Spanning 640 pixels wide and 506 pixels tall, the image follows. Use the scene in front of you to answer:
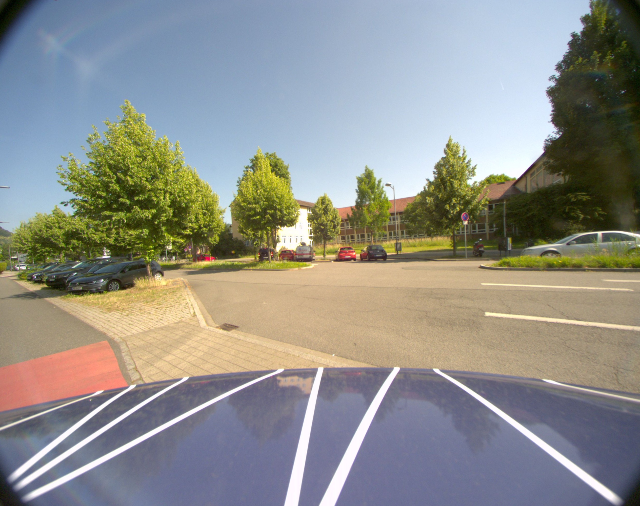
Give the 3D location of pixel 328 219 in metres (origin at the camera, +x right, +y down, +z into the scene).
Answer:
(0.70, -3.55, 22.40)

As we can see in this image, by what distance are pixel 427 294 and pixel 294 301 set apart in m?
4.12

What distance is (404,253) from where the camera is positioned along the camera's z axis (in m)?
25.0

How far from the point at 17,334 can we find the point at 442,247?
1232 inches

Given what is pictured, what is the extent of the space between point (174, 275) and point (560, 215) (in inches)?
1444

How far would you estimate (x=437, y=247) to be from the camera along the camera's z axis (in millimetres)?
28718

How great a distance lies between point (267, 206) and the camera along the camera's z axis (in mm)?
15814

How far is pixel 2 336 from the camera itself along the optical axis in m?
5.33

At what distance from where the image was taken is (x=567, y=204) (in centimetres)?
2219

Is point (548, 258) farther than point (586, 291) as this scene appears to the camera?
Yes

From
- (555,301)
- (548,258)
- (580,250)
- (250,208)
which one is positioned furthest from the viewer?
(250,208)

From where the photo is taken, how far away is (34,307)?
27.9ft

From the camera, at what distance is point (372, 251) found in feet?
63.5

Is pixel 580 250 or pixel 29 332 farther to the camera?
pixel 580 250

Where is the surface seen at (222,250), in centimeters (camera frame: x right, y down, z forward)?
(-2083, -108, 4733)

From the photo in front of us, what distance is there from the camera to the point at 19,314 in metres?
7.51

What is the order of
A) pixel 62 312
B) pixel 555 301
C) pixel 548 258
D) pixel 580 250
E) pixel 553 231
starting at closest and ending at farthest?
pixel 555 301, pixel 62 312, pixel 548 258, pixel 580 250, pixel 553 231

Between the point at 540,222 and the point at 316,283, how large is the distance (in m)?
27.9

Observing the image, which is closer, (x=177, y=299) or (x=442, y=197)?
(x=177, y=299)

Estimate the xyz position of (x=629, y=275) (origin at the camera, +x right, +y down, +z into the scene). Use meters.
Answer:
(9.94, 0.63, 7.25)

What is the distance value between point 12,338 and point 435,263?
667 inches

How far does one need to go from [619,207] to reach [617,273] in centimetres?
1883

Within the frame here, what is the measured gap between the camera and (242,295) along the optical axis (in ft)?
28.5
